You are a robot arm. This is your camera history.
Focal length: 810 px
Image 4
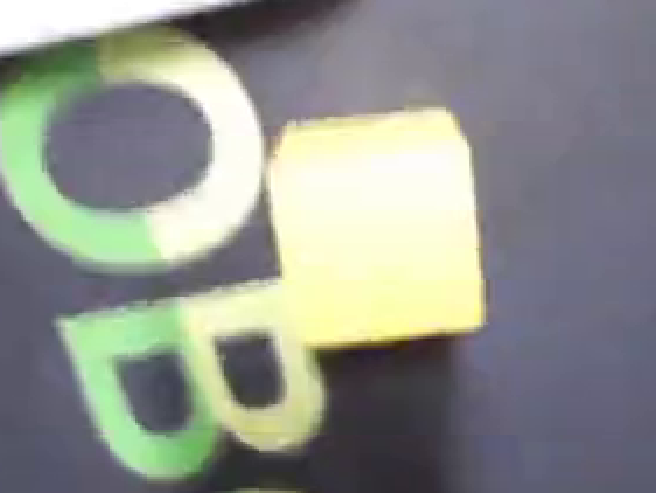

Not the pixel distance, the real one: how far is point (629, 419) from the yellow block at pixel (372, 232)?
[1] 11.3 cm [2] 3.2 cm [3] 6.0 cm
3

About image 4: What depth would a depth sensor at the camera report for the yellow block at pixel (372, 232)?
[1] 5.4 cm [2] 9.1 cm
2

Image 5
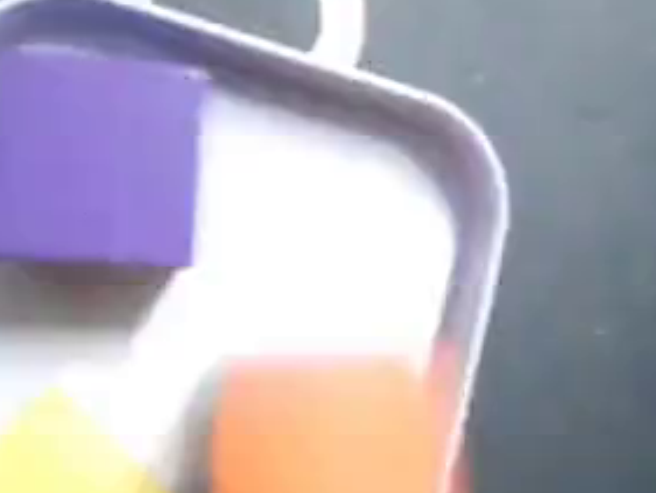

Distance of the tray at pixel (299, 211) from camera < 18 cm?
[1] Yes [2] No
1

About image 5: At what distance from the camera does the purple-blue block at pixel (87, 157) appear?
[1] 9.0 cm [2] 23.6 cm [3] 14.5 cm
1

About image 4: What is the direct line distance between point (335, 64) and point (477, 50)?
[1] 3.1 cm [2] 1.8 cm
2

